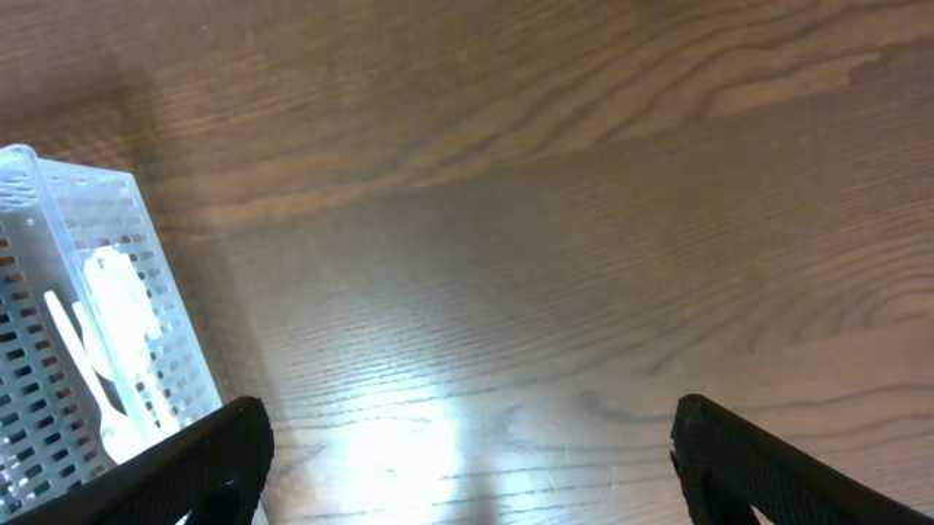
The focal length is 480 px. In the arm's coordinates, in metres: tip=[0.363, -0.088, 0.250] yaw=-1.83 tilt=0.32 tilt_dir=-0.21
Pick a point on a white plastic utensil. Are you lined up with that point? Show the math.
White plastic utensil: at (124, 445)
Going straight down, the gripper lands at: (470, 270)
Offset right in the image ≈ -0.274 m
Offset up in the image ≈ -0.143 m
Image right, in the arm's axes = (cos(yaw), sin(yaw)) = (cos(-1.83), sin(-1.83)) = (-0.256, -0.967)
Image up, in the arm's axes = (-sin(yaw), cos(yaw)) = (0.967, -0.256)
Move = offset right · image right + offset up · image up = -0.274 · (-0.256, -0.967) + (-0.143) · (0.967, -0.256) = (-0.068, 0.302) m
Target = tip + move = (0.363, -0.088) + (-0.068, 0.302) = (0.295, 0.214) m
Distance to move = √((-0.068)² + 0.302²) = 0.310 m
Lined up (within 0.02 m)? 0.310 ≥ 0.02, so no
